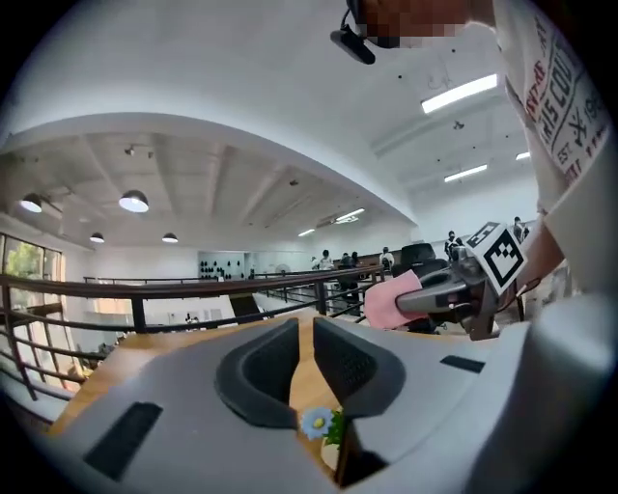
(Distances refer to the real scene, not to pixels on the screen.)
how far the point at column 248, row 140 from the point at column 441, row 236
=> 521 cm
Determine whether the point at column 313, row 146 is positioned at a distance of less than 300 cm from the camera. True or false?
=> True
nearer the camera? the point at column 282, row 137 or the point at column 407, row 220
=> The point at column 282, row 137
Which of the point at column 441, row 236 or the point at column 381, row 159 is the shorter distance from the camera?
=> The point at column 381, row 159
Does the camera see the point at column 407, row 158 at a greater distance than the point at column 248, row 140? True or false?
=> True
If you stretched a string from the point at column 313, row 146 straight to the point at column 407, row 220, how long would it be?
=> 346 cm
